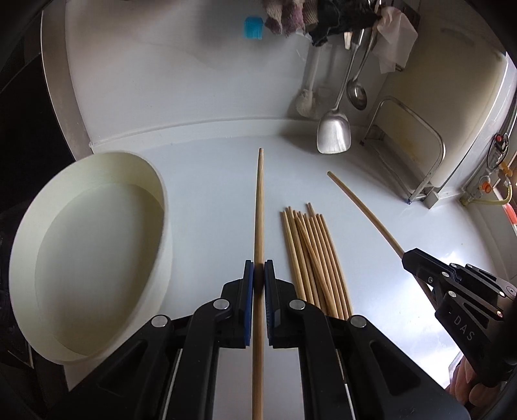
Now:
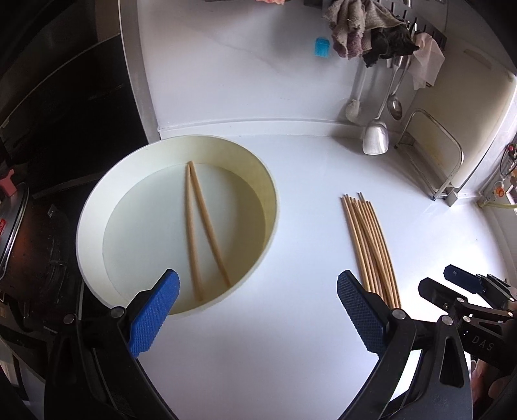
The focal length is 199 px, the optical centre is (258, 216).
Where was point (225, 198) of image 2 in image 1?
[134, 224]
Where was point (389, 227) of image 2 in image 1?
[349, 246]
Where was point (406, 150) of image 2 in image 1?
[374, 146]
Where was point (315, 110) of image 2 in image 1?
[258, 106]
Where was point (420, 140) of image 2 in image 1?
[391, 133]
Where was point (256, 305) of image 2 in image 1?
hidden
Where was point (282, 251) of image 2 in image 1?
[196, 288]
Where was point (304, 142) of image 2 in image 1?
[245, 145]
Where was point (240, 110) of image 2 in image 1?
[170, 115]
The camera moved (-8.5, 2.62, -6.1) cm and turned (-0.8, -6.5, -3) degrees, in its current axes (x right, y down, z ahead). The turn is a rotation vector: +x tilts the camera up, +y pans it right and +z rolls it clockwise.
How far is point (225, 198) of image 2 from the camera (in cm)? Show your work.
Same point in image 1: (134, 224)
Lens distortion: too large to triangulate
Estimated depth ≈ 29.8 cm
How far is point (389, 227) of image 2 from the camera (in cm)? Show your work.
Same point in image 1: (349, 246)
Lens distortion: too large to triangulate
Estimated depth ≈ 31.2 cm
